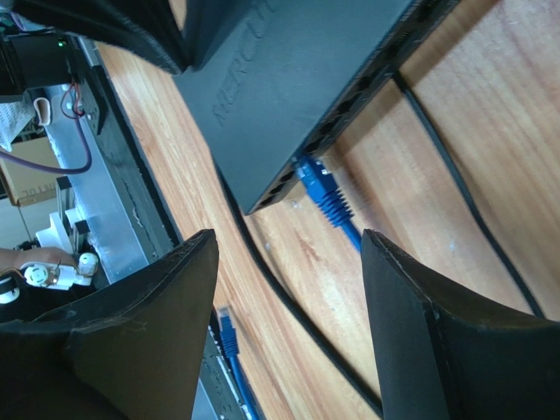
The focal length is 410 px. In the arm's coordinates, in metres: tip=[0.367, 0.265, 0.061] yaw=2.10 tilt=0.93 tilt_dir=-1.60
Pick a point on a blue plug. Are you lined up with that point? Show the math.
Blue plug: pixel (317, 180)
Spot straight below the gripper: (353, 208)
Gap right in the image ≈ -0.015 m
Gap up in the image ≈ 0.010 m
Image right, in the arm's axes = (cos(yaw), sin(yaw)) = (cos(2.10), sin(2.10)) = (-0.505, 0.863)
Image up, in the arm's axes = (-sin(yaw), cos(yaw)) = (-0.863, -0.505)
Move = gap right · image right + gap up · image up = -0.015 · (-0.505, 0.863) + 0.010 · (-0.863, -0.505) = (-0.001, -0.018) m
Target = tip + move = (0.367, 0.265) + (-0.001, -0.018) = (0.366, 0.247) m
Length of the move = √((-0.001)² + (-0.018)²) = 0.018 m
Lined up (within 0.02 m)? 0.018 < 0.02, so yes
